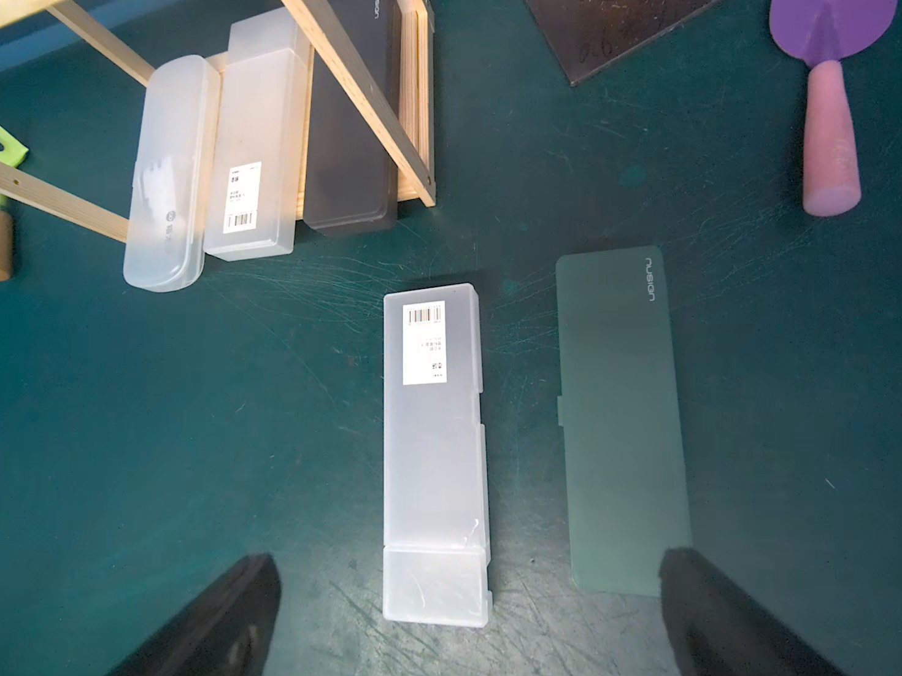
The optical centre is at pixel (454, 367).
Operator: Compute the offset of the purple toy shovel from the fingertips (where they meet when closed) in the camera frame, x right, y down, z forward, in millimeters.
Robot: [250, -254, 188]
